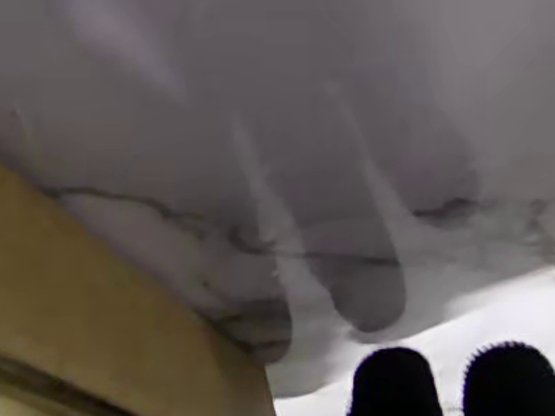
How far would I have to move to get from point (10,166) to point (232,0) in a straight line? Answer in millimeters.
38 mm.
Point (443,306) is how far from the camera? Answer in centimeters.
16 cm.
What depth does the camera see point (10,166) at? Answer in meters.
0.10 m.
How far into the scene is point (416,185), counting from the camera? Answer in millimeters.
123 mm.
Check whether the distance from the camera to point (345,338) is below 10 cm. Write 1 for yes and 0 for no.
0
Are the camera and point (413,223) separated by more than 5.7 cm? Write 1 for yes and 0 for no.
1
